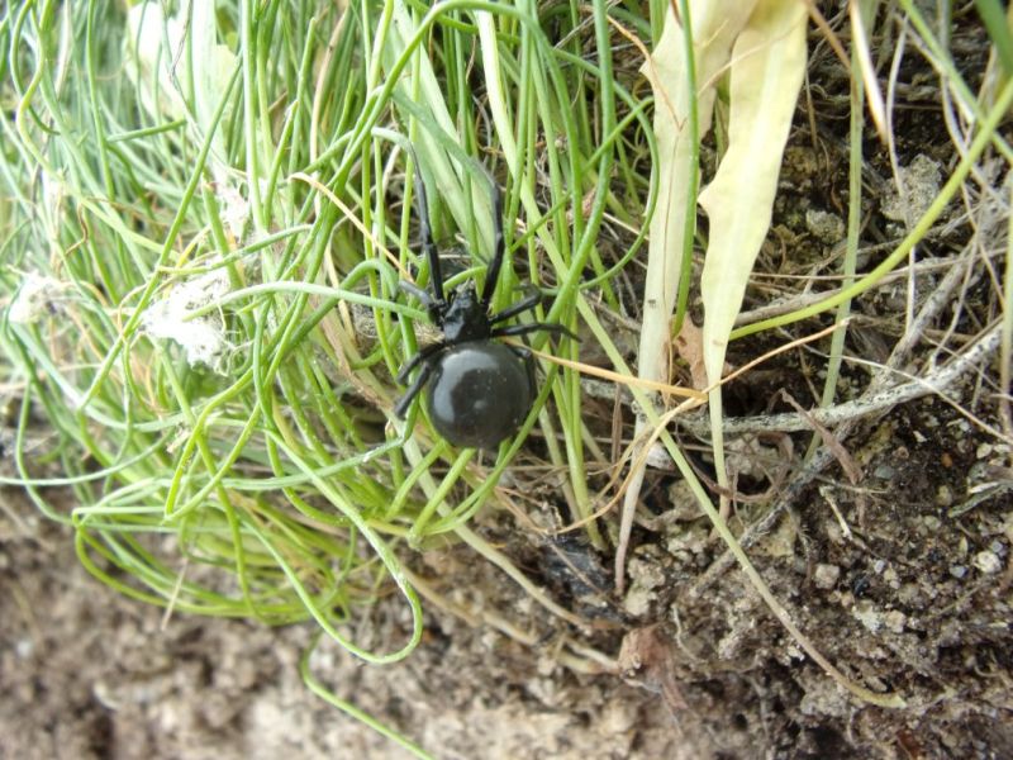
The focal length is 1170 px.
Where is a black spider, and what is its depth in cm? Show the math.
Location: (472, 351)
Endpoints: (417, 164), (480, 447)
Span in pixels = sqrt((480 - 417)^2 + (447 - 164)^2) = 290 px
True span: about 2.9 cm
Distance from the camera = focal length * true span / span in pixels = 1170 * 2.9 / 290 = 11.7 cm
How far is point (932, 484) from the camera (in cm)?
11.9
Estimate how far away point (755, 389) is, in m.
0.125
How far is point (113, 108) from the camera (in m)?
0.150
